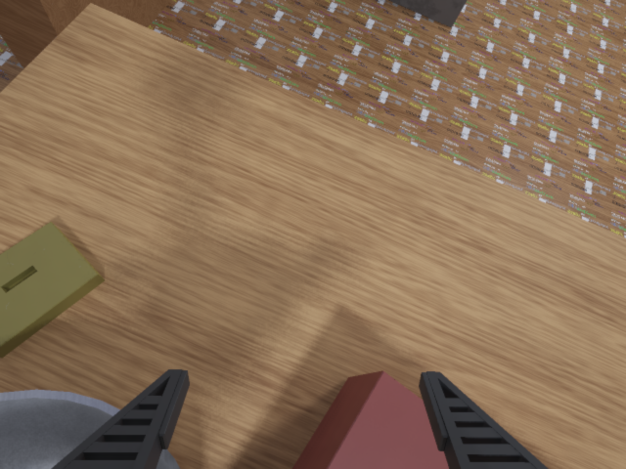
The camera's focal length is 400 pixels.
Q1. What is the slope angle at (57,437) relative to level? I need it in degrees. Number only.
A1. 50

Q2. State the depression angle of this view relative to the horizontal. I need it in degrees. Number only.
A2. 66

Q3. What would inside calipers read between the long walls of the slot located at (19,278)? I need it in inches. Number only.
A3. 0.2

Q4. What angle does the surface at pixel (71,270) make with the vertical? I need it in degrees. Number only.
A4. 90

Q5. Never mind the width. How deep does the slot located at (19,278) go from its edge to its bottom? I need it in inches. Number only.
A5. 0.2

